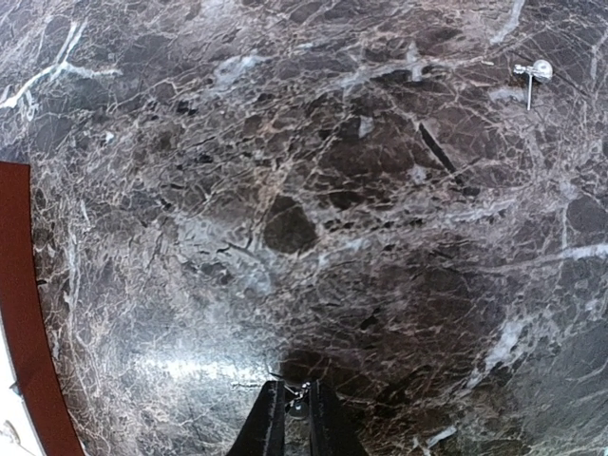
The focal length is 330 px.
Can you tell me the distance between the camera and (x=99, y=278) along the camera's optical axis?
11.2 centimetres

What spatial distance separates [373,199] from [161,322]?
8.3 cm

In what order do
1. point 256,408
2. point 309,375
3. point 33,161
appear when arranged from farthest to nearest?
point 33,161
point 309,375
point 256,408

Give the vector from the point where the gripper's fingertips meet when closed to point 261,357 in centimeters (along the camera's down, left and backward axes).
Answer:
(-1.0, 1.1, -0.5)

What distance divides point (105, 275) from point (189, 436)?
2.84 inches

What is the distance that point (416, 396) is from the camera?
0.089 meters

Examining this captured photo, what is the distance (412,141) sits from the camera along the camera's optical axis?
8.7cm

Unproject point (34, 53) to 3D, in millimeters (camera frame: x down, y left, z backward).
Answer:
(-96, 142, -120)

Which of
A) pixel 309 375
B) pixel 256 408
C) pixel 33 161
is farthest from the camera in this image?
pixel 33 161

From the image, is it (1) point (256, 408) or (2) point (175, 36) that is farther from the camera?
(2) point (175, 36)

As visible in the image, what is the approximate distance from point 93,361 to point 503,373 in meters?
0.159

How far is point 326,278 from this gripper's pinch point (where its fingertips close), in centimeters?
3.8

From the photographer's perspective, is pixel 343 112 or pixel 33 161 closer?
pixel 343 112

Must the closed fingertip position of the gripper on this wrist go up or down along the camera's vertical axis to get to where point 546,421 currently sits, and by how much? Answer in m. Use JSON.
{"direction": "down", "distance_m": 0.018}

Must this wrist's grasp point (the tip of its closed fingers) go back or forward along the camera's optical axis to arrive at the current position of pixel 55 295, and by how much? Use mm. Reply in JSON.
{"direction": "forward", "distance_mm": 25}

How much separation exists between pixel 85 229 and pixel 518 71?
16.5 centimetres

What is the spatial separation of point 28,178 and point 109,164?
5.9 cm

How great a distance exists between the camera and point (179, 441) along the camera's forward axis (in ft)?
0.356

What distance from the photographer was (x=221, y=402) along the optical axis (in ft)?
0.338

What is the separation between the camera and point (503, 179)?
0.268 feet

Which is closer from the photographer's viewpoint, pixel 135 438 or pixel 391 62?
pixel 391 62

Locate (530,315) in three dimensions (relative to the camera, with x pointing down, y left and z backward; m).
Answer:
(0.027, -0.074, -0.081)

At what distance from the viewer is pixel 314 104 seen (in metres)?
0.092

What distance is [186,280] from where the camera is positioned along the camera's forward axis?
103mm

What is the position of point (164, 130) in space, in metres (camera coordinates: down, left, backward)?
(-0.034, 0.045, -0.103)

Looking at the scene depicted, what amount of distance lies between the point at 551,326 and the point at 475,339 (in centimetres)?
2.8

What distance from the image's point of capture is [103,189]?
0.109 m
